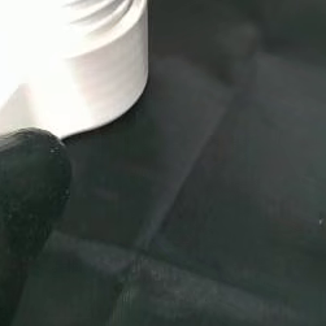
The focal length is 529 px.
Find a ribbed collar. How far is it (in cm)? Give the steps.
Pixel: (78, 43)
Endpoints: (6, 47), (147, 7)
Span in the image = √((147 − 6)² + (47 − 7)²) = 147 px
True span ≈ 4.5 cm
Depth = focal length × true span / span in the image = 529 × 4.5 / 147 = 16.2 cm
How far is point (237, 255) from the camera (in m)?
0.139
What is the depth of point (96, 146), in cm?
16.8
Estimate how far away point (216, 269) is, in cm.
13.6
